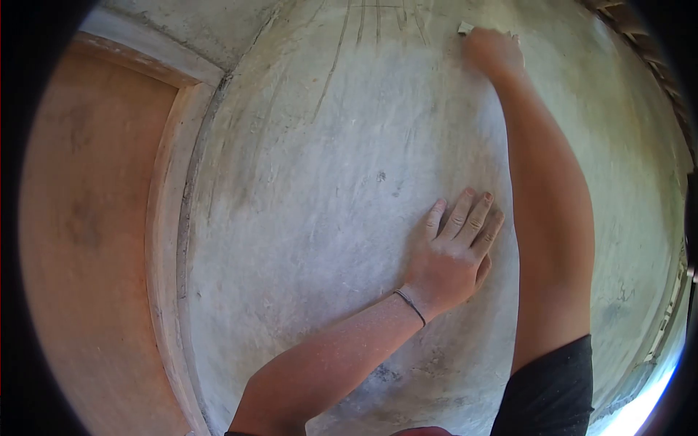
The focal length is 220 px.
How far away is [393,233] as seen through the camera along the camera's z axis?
0.871 ft

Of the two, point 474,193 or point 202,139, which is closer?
point 474,193

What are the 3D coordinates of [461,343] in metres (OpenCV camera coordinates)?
(0.136, 0.164, 0.250)

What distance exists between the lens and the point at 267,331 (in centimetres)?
31.7

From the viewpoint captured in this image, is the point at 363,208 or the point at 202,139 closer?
the point at 363,208

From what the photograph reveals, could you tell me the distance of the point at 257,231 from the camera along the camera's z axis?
30.8 centimetres

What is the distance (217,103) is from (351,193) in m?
0.317

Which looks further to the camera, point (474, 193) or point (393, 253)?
point (393, 253)

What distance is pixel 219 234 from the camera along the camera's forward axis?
32.8 centimetres

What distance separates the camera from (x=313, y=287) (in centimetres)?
29.2

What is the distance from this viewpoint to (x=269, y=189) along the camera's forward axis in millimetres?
301

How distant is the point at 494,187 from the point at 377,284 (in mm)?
190

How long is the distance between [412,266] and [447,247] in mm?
49

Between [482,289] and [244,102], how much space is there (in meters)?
0.459

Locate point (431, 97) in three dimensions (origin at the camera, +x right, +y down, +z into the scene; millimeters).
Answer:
(90, -161, 246)

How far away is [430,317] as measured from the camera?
216mm

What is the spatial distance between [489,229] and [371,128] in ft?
0.608

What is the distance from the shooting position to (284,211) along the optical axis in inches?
11.68

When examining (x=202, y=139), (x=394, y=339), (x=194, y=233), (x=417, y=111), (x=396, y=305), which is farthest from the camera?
(x=194, y=233)

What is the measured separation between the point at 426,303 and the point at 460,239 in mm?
75

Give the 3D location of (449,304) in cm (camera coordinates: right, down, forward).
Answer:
(9.6, 8.9, 21.9)

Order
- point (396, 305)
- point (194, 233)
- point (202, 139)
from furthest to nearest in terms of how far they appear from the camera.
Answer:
point (194, 233) → point (202, 139) → point (396, 305)

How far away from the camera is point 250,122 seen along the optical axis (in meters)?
0.302
